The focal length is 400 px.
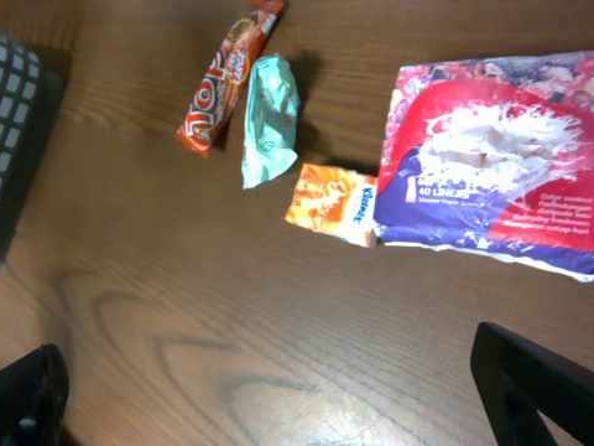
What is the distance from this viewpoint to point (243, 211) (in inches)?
15.25

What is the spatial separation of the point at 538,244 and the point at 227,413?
0.287 metres

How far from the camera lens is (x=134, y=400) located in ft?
1.362

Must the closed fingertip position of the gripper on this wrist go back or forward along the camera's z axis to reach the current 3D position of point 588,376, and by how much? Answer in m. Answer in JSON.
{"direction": "back", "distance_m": 0.020}

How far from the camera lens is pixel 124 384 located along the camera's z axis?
16.73 inches

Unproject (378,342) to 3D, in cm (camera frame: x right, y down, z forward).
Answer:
(6.1, 9.1, 31.5)

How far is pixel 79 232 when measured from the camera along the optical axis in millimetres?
499

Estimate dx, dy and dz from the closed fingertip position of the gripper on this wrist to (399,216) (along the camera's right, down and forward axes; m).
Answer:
(0.075, -0.039, 0.173)

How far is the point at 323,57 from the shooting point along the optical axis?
14.70 inches

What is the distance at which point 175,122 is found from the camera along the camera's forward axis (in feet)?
1.470

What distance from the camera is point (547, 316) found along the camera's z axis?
0.271 metres

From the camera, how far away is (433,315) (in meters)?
0.300

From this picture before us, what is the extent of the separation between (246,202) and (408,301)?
0.172 meters

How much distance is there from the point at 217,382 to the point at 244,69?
12.02 inches

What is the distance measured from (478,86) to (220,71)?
0.787ft

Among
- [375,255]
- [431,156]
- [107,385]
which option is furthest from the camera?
[107,385]

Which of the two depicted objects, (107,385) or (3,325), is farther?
(3,325)

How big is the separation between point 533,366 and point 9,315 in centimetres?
66.6

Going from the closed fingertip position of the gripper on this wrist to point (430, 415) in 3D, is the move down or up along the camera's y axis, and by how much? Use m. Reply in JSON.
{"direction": "down", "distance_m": 0.101}

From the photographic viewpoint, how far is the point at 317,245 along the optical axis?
0.349m

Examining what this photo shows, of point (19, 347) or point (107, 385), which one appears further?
point (19, 347)

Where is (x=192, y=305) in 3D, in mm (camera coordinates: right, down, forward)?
(-106, 84, 400)

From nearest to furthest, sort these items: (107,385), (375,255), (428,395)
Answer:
(428,395) → (375,255) → (107,385)

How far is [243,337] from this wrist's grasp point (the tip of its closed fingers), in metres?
0.285

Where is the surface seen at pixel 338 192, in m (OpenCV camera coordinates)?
(0.031, -0.023, 0.316)

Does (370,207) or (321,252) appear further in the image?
(321,252)

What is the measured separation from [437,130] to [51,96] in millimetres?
541
